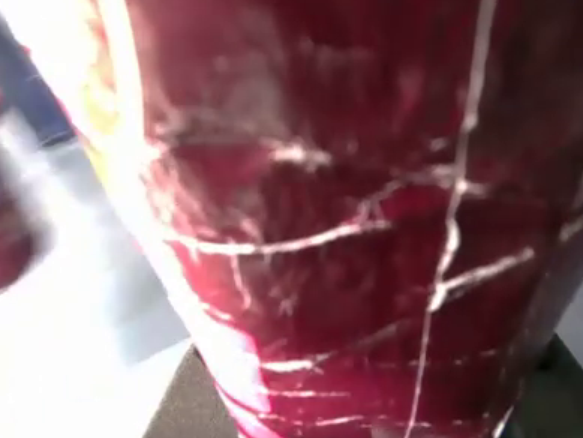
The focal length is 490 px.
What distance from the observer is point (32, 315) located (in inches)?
11.65

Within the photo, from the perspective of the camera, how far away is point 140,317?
0.286 m

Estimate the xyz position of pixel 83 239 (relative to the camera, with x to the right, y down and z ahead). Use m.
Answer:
(-0.137, 0.014, 0.333)

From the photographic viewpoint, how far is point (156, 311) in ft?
0.946

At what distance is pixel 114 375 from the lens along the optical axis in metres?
0.263

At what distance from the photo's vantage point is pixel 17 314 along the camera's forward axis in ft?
0.979

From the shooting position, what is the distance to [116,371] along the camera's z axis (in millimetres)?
265

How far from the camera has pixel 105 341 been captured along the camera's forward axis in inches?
10.96

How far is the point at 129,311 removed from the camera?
0.291 m

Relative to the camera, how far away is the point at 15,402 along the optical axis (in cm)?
26.0
